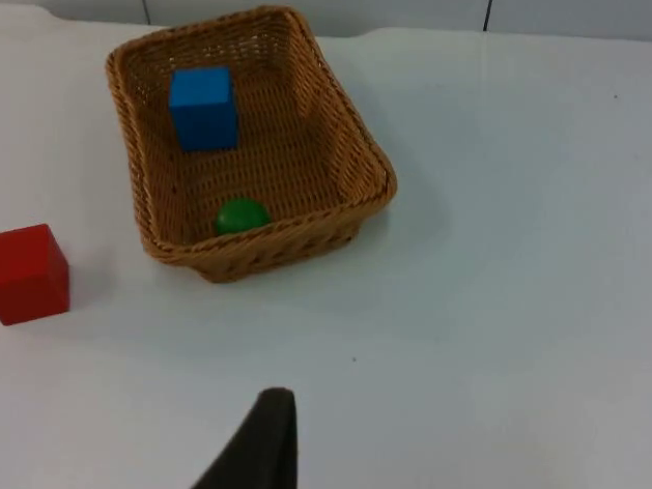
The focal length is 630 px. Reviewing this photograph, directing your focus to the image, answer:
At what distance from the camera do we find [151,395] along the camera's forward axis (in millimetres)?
428

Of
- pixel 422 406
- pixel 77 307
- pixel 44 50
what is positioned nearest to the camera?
pixel 422 406

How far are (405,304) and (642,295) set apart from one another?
0.583ft

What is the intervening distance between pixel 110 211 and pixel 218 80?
0.488 ft

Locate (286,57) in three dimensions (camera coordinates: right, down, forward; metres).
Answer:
(-0.040, -0.189, 0.646)

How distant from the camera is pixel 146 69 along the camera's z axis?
62.3 centimetres

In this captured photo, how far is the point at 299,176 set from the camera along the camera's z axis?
55.9cm

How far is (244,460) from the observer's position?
0.086m

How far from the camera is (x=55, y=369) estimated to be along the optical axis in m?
0.442

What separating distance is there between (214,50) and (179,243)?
245 millimetres

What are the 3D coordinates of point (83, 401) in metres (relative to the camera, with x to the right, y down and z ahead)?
(-0.163, 0.106, 0.425)

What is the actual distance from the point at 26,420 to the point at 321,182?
29.2 cm

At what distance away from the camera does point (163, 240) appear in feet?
1.479

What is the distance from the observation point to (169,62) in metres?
0.630

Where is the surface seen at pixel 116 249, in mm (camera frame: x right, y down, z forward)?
(-171, 4, 518)

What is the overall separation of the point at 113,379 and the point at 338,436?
160 mm

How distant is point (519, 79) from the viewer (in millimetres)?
677

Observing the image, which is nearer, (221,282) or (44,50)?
(221,282)

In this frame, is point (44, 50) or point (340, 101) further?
point (44, 50)

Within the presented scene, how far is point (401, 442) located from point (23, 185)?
0.402 m

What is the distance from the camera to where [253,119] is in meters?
0.614

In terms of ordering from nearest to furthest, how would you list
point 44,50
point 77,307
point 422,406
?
point 422,406 < point 77,307 < point 44,50

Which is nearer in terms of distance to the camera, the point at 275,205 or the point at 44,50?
the point at 275,205
